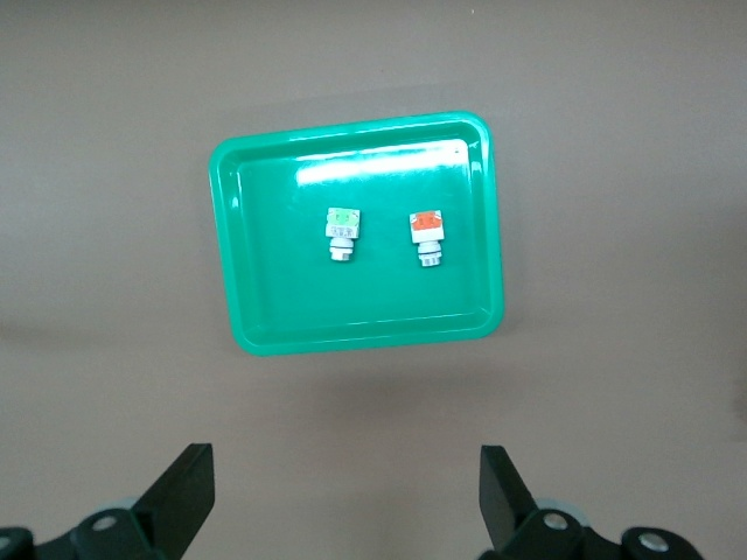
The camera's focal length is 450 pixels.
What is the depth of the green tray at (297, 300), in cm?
52.9
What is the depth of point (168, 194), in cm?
56.5
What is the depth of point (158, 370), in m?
0.599
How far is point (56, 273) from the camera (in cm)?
58.9
